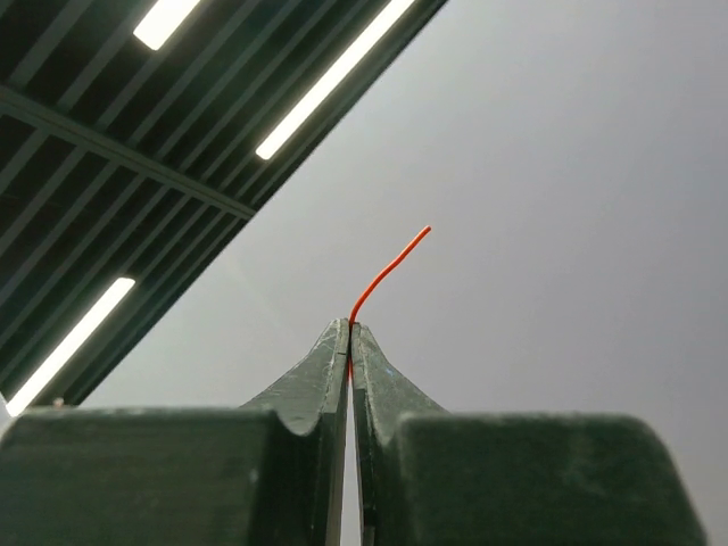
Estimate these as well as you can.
farther target (the surface at (214, 336), the surface at (485, 222)) - the surface at (214, 336)
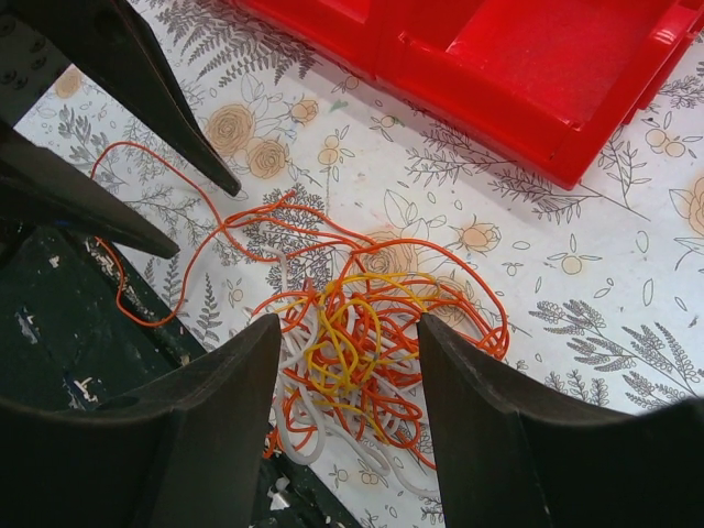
farther target (the surface at (603, 208), the surface at (47, 129)) - the surface at (47, 129)
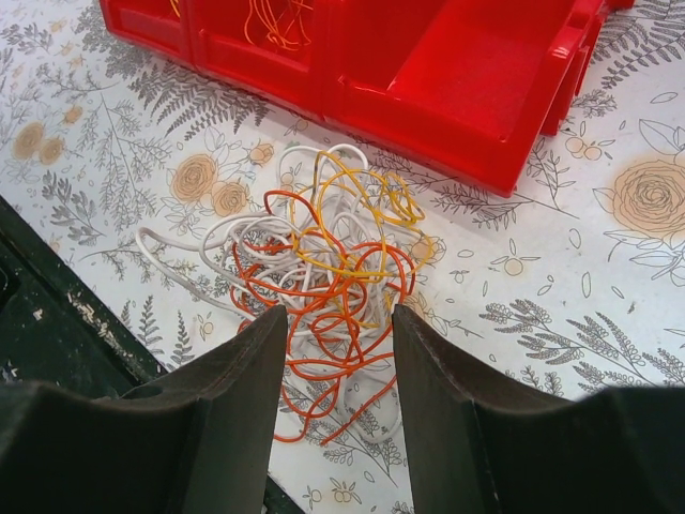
farther target (the surface at (633, 265), the surface at (313, 96)) - the surface at (313, 96)
